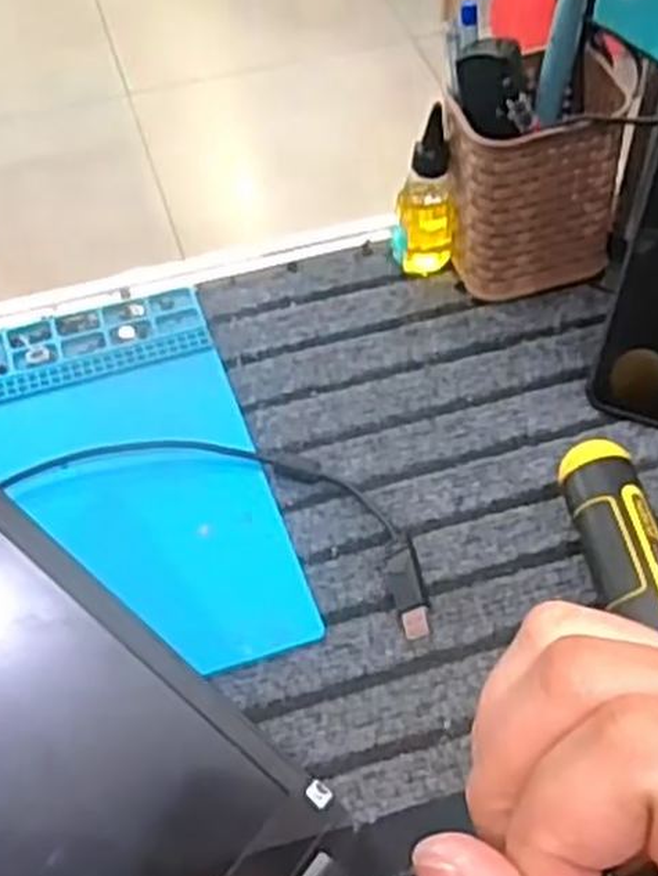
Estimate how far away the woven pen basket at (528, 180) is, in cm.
56.5
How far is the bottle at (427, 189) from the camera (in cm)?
57.4
